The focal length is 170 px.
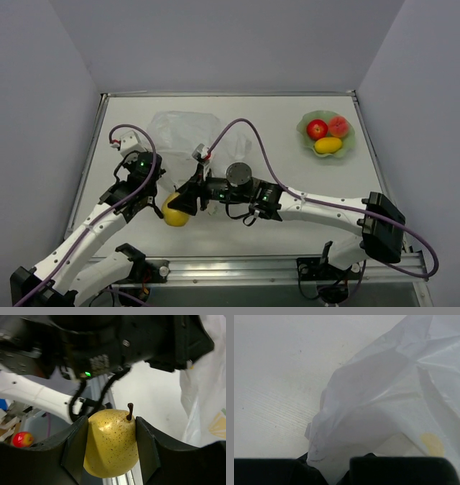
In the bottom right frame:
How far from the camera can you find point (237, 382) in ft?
0.993

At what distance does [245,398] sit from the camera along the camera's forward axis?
11.79 inches

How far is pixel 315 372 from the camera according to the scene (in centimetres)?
35.0

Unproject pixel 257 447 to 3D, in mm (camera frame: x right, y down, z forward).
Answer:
(-149, 79, 284)

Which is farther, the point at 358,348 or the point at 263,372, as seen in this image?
the point at 358,348

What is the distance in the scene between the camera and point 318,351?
0.361 meters

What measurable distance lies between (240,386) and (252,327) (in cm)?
11.8

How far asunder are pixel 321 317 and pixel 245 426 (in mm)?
269

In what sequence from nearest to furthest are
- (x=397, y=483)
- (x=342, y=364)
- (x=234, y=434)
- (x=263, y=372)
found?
1. (x=397, y=483)
2. (x=234, y=434)
3. (x=263, y=372)
4. (x=342, y=364)

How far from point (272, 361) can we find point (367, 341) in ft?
0.692

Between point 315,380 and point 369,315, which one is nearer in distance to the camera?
point 315,380

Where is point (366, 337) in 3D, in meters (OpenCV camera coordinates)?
(0.045, -0.142, 0.402)

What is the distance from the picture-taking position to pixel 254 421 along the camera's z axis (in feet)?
0.960

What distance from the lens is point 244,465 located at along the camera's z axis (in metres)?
0.034

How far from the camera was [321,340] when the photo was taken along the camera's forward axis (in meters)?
0.369

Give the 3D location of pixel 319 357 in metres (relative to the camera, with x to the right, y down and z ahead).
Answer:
(-0.056, -0.087, 0.360)

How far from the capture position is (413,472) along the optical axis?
0.032 m

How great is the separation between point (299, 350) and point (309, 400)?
0.336 feet

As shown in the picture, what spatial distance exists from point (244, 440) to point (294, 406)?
3.88 inches

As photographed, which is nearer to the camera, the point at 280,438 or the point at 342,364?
the point at 280,438

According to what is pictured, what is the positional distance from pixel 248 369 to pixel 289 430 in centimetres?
13.3

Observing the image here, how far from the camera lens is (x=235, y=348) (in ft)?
1.038

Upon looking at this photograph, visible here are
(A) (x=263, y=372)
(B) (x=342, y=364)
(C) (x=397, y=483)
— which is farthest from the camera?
(B) (x=342, y=364)
